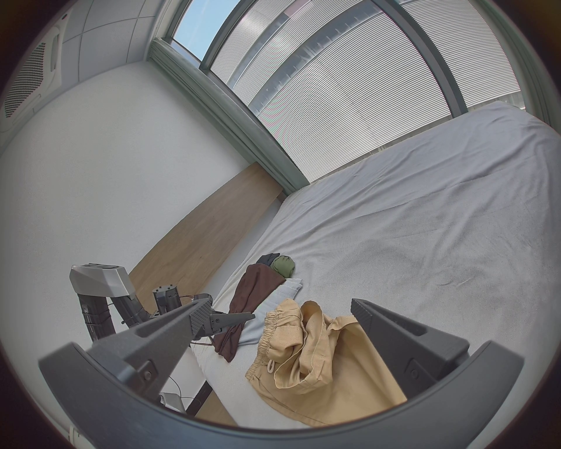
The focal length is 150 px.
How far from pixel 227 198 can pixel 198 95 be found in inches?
41.86

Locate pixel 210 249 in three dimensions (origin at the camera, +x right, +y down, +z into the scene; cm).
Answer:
(-45.3, 16.0, 93.5)

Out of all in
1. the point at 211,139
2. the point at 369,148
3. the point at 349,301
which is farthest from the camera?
the point at 211,139

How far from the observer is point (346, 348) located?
0.245 metres

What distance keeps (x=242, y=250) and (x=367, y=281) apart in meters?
0.926

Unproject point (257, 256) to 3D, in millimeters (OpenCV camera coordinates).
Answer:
(-129, 187, 879)

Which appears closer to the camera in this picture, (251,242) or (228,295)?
(228,295)

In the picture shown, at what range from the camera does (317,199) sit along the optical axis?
3.109ft

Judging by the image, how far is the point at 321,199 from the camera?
2.982 feet

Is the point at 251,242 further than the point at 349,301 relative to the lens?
Yes

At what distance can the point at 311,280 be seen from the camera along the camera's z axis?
478mm

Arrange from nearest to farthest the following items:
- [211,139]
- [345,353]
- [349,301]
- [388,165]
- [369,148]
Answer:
[345,353] < [349,301] < [388,165] < [369,148] < [211,139]

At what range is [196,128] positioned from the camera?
1140mm

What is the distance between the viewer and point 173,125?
0.997 m

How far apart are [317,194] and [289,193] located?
0.511m

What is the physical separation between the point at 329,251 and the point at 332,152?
37.82 inches

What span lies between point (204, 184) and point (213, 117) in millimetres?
725

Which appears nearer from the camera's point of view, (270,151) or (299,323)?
(299,323)

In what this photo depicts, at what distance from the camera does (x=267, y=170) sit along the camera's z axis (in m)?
1.400

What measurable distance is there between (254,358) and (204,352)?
342mm

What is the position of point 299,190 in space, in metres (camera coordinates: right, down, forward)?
(0.185, -0.313, 1.369)

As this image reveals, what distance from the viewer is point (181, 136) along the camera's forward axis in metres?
1.033

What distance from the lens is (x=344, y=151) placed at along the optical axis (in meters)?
1.089
